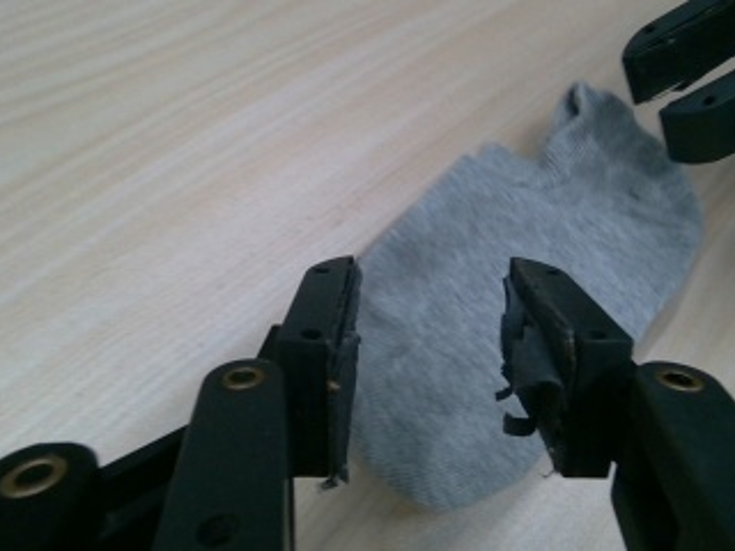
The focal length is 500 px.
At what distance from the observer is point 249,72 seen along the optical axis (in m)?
0.207

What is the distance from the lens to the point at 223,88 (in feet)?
0.656

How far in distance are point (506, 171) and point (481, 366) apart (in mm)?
82

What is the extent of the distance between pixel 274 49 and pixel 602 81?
0.156 m

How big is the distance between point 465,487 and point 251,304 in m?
0.081

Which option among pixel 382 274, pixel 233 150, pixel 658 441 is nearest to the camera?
pixel 658 441

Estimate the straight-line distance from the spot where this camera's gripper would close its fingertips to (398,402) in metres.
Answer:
0.034

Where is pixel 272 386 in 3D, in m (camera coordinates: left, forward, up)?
(0.012, 0.066, -0.015)

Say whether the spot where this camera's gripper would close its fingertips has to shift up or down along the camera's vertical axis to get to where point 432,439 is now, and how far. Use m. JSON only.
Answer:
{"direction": "down", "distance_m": 0.035}

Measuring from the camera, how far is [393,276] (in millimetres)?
160

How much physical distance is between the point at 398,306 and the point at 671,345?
0.315ft

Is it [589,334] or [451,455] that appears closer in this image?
[589,334]

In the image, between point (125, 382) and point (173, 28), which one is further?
point (173, 28)

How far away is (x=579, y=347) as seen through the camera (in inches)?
2.66

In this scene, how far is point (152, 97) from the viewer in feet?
0.631

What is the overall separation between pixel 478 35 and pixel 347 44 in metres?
0.067

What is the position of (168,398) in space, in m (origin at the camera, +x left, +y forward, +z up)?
(0.053, 0.137, -0.033)

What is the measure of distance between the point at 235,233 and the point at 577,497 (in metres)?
0.130

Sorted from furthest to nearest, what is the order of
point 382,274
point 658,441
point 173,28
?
point 173,28 → point 382,274 → point 658,441

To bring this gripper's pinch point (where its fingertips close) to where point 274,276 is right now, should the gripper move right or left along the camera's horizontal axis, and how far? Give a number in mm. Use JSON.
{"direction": "left", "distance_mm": 44}

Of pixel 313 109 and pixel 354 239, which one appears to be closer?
pixel 354 239

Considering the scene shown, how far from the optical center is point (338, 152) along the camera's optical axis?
0.190 meters

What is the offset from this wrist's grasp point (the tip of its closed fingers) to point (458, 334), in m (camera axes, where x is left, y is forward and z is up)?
(-0.013, 0.037, -0.010)

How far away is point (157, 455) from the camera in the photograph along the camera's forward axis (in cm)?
6.5

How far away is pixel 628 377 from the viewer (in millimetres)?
67

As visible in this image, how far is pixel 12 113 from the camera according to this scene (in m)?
0.180

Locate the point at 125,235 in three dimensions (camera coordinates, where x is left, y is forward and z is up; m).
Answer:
(0.076, 0.161, 0.013)
